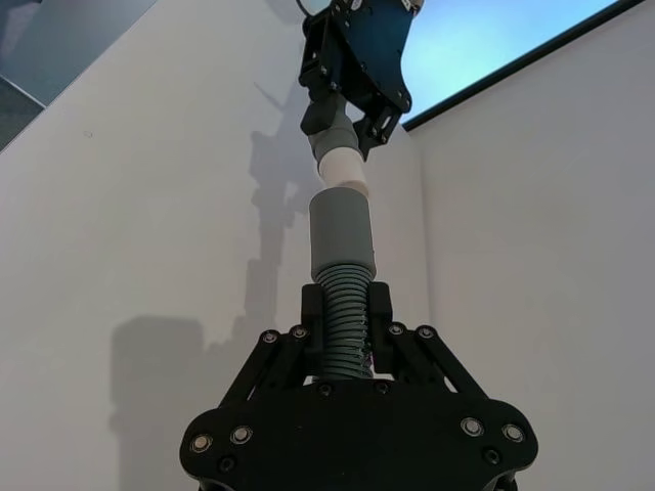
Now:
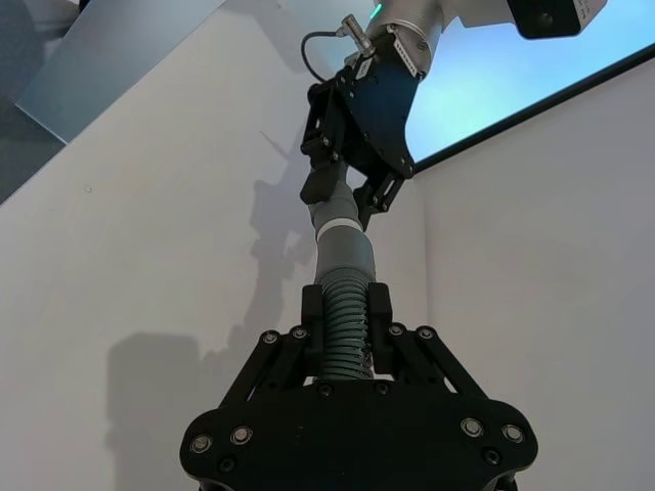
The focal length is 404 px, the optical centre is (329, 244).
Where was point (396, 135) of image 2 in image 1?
[392, 68]
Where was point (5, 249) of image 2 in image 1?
[11, 190]
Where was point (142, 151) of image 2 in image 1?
[137, 99]
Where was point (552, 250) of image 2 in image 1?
[548, 197]
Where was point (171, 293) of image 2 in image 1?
[176, 238]
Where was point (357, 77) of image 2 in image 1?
[352, 7]
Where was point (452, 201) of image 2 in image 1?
[449, 155]
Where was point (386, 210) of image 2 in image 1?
[385, 142]
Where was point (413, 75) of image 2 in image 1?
[408, 8]
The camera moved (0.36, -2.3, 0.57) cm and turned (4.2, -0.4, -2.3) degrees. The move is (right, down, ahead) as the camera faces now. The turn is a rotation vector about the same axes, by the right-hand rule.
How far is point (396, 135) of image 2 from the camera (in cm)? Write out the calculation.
Match in image 1: (392, 68)
Lens distortion: small
Without the rotation = (392, 68) rotated by (-4.2, 0.4, 2.3) degrees = (399, 105)
Disparity in y = 105 - 135 = -30 px
Pixels from centre = 105 - 244 = -139 px
Depth = (focal length · move down - pixels from centre · move ahead) / disparity = (404 · (-2.3) - (-139) · 0.57) / (-30) = (-929.2 - (-79.23)) / (-30) = -849.97 / (-30) = 28.3 cm
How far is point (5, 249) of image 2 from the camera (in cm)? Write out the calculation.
Match in image 1: (11, 190)
Lens distortion: small
Without the rotation = (11, 190) rotated by (-4.2, 0.4, 2.3) degrees = (20, 208)
Disparity in y = 208 - 249 = -41 px
Pixels from centre = 208 - 244 = -36 px
Depth = (focal length · move down - pixels from centre · move ahead) / disparity = (404 · (-2.3) - (-36) · 0.57) / (-41) = (-929.2 - (-20.52)) / (-41) = -908.68 / (-41) = 22.2 cm
